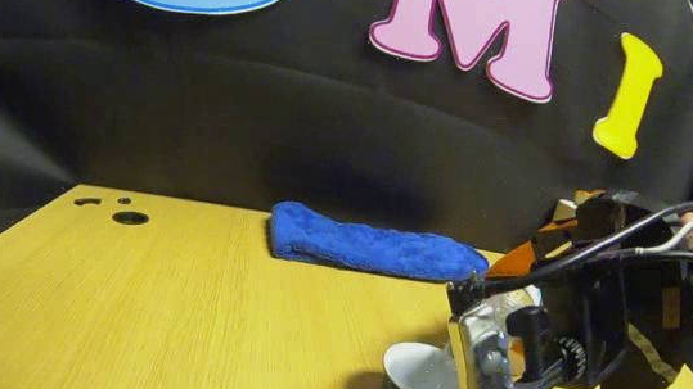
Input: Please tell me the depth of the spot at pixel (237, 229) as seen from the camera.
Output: I'd estimate 24.8 inches.
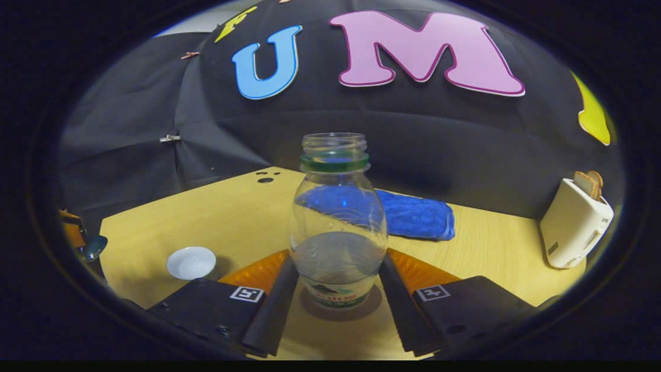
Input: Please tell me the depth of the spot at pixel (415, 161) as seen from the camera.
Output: I'd estimate 16.6 inches.
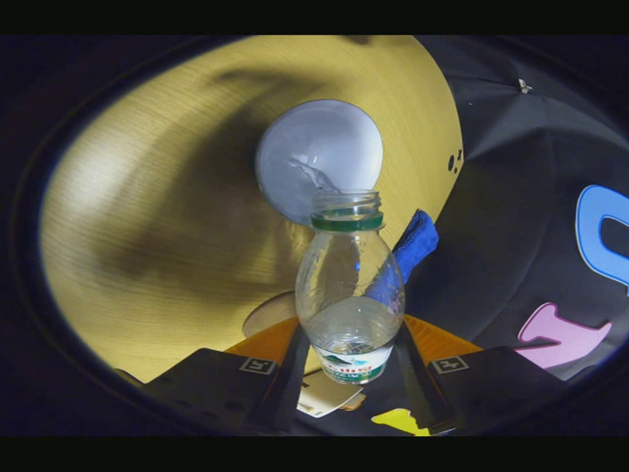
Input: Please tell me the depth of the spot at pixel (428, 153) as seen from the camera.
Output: I'd estimate 11.4 inches.
